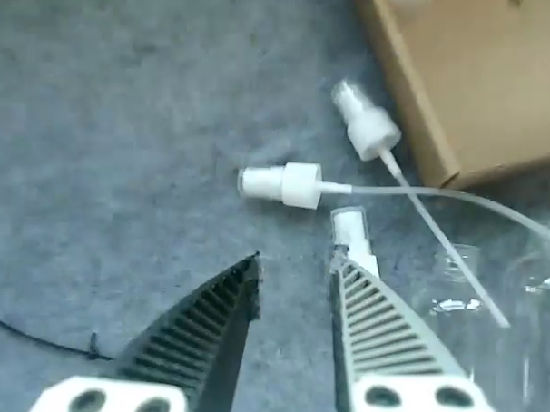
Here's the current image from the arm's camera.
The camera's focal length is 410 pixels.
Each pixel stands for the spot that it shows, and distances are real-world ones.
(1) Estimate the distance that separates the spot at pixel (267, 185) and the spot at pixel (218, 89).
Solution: 7.3 centimetres
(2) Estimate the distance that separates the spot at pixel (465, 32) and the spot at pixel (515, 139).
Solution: 6.6 centimetres
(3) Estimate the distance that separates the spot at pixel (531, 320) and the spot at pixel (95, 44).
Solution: 29.0 centimetres
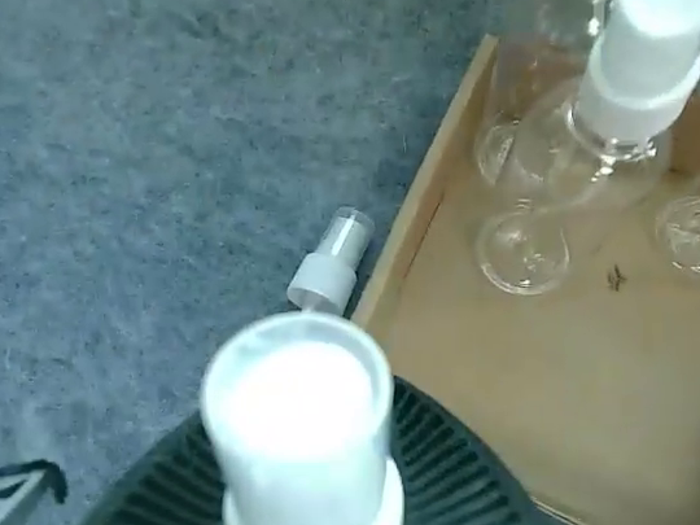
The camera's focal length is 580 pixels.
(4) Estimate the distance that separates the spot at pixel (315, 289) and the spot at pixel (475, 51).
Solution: 14.1 centimetres
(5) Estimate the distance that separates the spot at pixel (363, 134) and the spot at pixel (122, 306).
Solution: 12.4 centimetres
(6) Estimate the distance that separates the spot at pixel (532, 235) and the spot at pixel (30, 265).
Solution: 20.6 centimetres
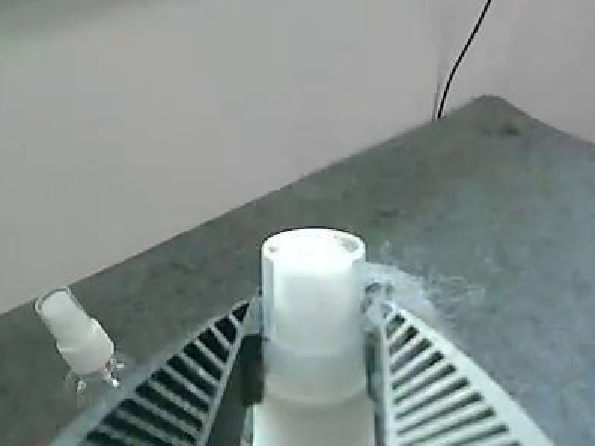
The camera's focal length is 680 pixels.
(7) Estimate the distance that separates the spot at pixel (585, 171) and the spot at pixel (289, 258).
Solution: 59.6 centimetres
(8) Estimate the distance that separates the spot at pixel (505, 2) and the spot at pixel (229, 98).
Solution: 35.3 centimetres
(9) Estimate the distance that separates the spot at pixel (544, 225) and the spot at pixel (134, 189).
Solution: 34.5 centimetres
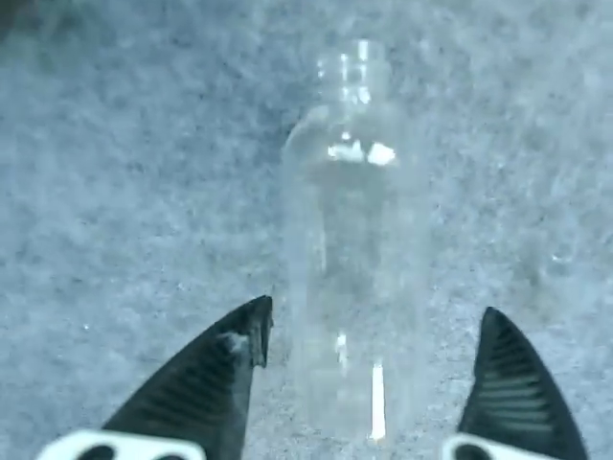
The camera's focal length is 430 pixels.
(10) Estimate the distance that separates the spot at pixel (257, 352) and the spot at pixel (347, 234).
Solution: 6.2 centimetres
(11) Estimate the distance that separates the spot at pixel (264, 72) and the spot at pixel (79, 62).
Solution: 5.8 centimetres
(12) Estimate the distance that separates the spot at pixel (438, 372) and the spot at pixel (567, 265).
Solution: 6.4 centimetres
